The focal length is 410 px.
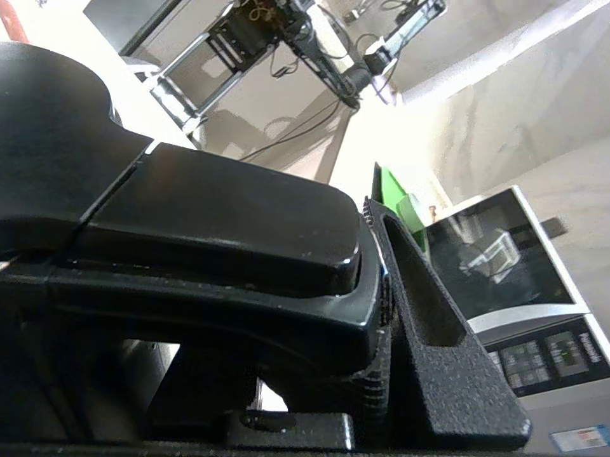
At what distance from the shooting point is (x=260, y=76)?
1387 millimetres

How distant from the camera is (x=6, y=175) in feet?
0.215

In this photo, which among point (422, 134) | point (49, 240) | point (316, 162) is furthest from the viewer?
point (422, 134)

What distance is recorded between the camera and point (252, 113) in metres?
1.457

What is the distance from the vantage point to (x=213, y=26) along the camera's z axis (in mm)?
1061

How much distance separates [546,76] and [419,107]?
39.8 cm

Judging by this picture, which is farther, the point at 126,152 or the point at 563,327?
the point at 563,327

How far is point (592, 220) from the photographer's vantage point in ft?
3.561

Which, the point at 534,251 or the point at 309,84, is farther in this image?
the point at 309,84

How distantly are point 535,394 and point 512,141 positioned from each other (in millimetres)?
1108

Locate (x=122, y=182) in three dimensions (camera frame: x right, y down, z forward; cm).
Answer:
(-3.3, -0.8, 7.3)

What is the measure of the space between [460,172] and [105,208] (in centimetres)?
155.9

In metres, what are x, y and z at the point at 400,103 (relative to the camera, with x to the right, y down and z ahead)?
(0.386, -0.507, 1.686)

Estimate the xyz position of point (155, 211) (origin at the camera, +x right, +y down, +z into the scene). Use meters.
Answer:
(-0.026, -0.003, 0.068)

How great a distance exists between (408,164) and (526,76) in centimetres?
44.2

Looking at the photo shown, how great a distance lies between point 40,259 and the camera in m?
0.061

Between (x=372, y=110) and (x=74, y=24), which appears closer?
(x=74, y=24)

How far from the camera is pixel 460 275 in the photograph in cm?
74.2

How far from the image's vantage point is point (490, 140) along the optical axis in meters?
1.420

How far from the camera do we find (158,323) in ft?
0.212

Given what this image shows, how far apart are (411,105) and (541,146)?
47.0 cm

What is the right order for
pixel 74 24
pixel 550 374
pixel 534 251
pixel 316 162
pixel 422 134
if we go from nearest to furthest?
1. pixel 74 24
2. pixel 550 374
3. pixel 534 251
4. pixel 316 162
5. pixel 422 134

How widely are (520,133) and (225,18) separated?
3.302ft
